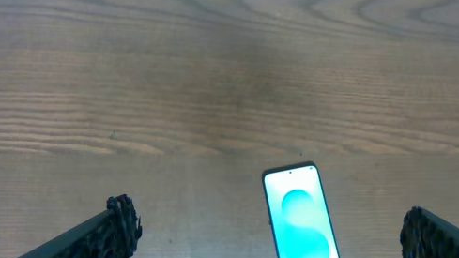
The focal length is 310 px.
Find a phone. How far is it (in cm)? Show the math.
Pixel: (298, 207)
Endpoints: (273, 234), (330, 222)
Span in pixels = √((330 - 273)² + (234 - 222)²) = 58 px
True span ≈ 7.4 cm
Depth = focal length · true span / span in pixels = 310 · 7.4 / 58 = 39.6 cm
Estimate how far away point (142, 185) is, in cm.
37.6
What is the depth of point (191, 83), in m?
0.43
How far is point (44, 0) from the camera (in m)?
0.44
